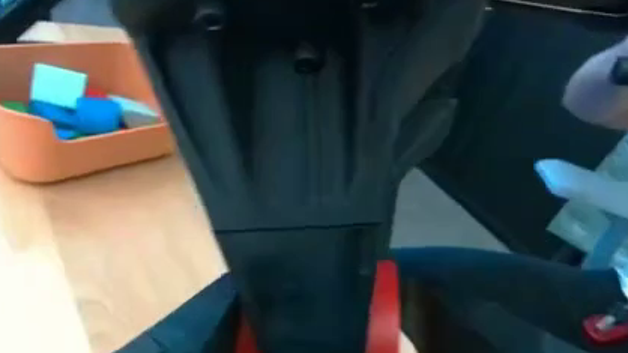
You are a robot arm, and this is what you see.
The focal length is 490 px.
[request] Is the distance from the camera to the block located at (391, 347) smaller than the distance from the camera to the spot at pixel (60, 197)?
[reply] yes
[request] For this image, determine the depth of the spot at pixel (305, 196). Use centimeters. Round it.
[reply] Looks like 8cm.
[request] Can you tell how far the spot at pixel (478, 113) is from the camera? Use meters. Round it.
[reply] Roughly 2.29m from the viewpoint.
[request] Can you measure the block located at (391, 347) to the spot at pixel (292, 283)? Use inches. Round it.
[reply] approx 1in
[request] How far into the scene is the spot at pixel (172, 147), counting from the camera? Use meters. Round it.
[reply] Roughly 0.40m from the viewpoint.
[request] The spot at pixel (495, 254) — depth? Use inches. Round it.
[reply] Approximately 30in.
